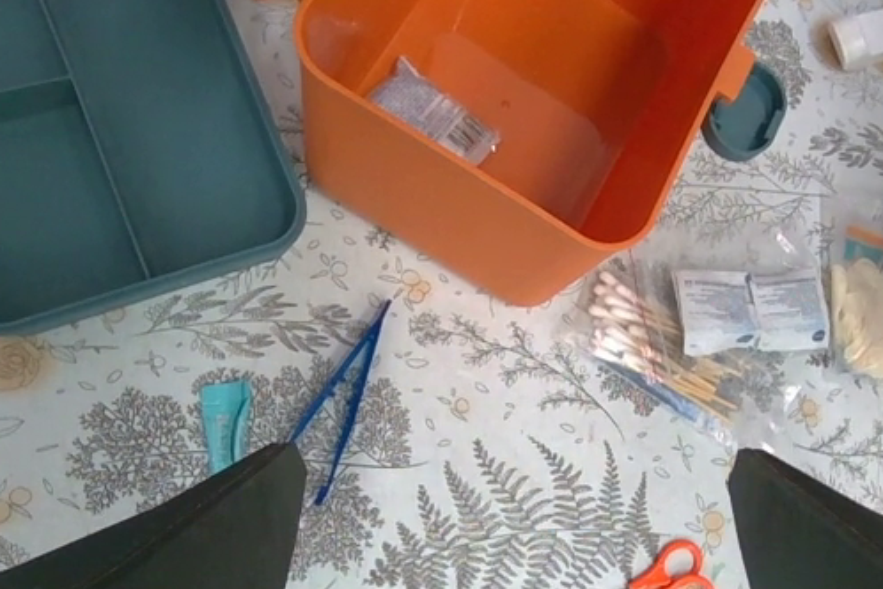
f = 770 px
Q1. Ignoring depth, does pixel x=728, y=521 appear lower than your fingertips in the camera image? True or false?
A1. true

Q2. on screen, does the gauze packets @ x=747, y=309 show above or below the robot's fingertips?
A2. above

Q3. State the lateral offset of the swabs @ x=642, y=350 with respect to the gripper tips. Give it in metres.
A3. right: 0.064 metres

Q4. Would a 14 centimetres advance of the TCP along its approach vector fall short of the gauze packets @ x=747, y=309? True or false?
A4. true

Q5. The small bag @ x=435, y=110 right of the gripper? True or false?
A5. false

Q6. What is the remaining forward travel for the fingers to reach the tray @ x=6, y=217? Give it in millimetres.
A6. 195 millimetres

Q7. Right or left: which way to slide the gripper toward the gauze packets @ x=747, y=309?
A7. right

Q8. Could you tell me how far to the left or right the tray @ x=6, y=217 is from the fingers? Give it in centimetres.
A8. left: 24.1 centimetres

